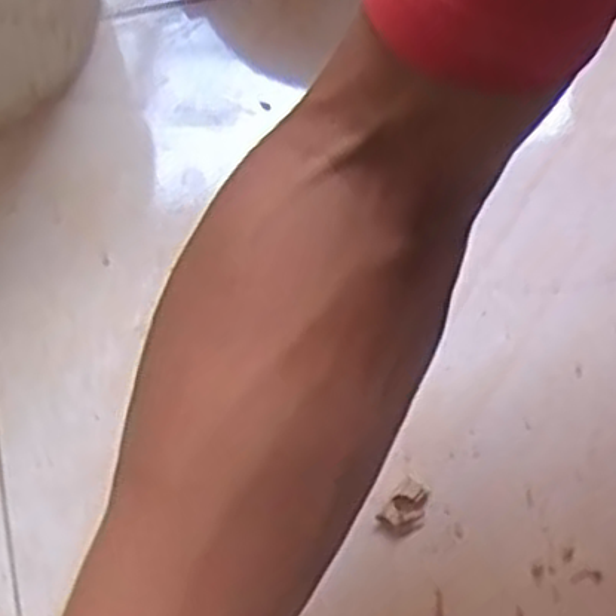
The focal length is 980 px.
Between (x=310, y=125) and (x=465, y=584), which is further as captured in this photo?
(x=465, y=584)

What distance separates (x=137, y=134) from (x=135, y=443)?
26.7cm

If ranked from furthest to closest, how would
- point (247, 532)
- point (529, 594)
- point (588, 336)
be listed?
point (588, 336) → point (529, 594) → point (247, 532)

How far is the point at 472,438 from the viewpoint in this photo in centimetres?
46.1

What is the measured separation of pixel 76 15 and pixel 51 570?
0.900ft

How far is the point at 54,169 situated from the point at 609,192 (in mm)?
285

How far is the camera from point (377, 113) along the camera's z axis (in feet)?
0.965

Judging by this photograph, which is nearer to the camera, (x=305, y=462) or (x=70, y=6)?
(x=305, y=462)

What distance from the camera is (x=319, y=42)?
0.547m

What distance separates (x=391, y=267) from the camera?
30.3 cm

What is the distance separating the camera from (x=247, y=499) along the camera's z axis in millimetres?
273

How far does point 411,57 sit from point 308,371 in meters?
0.095

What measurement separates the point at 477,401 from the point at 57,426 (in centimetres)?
20.2

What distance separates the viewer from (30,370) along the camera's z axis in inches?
18.68

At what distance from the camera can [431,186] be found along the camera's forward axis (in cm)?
30.1

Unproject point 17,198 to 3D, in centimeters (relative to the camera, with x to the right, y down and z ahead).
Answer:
(-15.1, -5.7, 50.8)

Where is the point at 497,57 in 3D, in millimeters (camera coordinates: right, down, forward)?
(53, -70, 281)

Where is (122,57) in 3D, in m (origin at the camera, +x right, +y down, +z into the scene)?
(-0.101, -0.135, 0.536)

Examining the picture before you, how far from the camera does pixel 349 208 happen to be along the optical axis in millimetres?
297

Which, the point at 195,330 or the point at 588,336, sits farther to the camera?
the point at 588,336

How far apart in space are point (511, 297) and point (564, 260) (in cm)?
3.4

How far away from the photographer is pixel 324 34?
1.791 ft

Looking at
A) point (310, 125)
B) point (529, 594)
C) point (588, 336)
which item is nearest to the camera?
point (310, 125)
